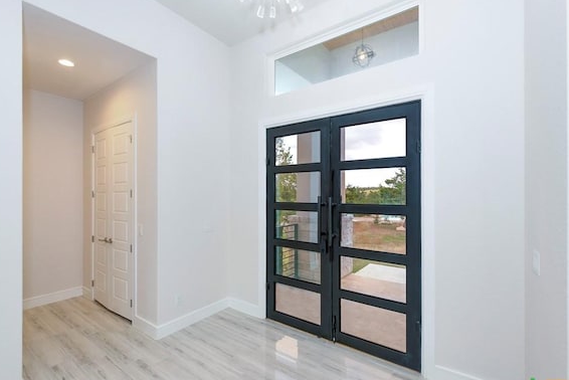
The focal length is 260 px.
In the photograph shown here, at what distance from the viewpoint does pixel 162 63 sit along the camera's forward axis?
282cm

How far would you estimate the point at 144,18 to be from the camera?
2.68m

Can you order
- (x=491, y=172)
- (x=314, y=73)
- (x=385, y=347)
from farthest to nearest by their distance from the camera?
(x=314, y=73) → (x=385, y=347) → (x=491, y=172)

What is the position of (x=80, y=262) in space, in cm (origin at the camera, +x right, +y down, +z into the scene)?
(-307, 110, 402)

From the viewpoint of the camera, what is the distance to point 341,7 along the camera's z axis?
8.47 ft

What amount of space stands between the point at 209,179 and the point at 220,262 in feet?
3.58

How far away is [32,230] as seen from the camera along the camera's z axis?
363 cm

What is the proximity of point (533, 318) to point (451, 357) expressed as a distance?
2.34 ft

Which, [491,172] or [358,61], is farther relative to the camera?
[358,61]

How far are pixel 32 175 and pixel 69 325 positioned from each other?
2.09 meters

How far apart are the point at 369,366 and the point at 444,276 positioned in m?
1.01

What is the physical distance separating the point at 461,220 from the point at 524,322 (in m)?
0.75

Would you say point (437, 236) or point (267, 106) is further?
point (267, 106)

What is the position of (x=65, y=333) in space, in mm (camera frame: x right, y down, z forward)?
(-2348, 1543, 2855)

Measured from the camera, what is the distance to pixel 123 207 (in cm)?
323

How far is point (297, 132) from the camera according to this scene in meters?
2.91

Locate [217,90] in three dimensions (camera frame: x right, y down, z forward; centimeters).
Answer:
(-85, -127, 339)

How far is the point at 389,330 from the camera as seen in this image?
2318mm

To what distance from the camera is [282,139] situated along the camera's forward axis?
10.1ft

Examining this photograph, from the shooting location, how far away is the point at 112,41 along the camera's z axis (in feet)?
8.16

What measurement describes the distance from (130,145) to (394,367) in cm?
354

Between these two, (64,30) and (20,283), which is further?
(64,30)

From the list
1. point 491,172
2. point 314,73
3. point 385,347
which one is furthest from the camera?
point 314,73
